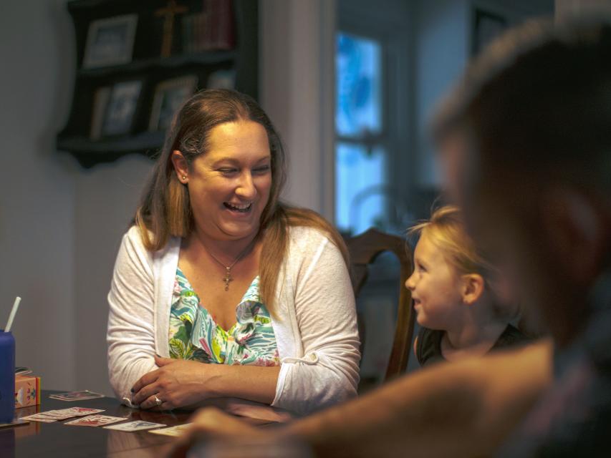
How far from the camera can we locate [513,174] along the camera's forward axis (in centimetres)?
48

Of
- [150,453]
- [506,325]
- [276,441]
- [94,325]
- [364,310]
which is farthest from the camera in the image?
[364,310]

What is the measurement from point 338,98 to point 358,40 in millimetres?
434

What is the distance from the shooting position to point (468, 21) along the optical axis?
5.20m

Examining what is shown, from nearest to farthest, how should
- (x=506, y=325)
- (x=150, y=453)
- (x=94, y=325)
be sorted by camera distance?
1. (x=150, y=453)
2. (x=506, y=325)
3. (x=94, y=325)

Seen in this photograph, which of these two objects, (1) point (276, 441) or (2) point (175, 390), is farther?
(2) point (175, 390)

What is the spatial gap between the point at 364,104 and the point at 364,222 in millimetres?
825

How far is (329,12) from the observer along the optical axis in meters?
3.03

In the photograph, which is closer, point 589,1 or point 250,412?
point 250,412

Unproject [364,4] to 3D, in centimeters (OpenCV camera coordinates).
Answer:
(39, -147, 506)

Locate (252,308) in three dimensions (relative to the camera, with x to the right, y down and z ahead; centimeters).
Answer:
(-12, 19, 179)

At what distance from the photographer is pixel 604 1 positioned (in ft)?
6.98

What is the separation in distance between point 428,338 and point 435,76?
3978mm

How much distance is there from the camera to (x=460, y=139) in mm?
511

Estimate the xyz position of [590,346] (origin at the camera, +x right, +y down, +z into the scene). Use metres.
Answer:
(0.16, 0.07, 0.44)

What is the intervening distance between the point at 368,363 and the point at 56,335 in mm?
1777

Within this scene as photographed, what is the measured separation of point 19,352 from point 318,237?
82.1 inches

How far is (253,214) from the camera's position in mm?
1860

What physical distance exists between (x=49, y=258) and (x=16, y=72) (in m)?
0.85

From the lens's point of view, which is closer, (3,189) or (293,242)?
(293,242)

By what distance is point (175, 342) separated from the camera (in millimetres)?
1748

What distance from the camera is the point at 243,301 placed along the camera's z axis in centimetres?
178

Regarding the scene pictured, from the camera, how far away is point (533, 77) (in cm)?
47
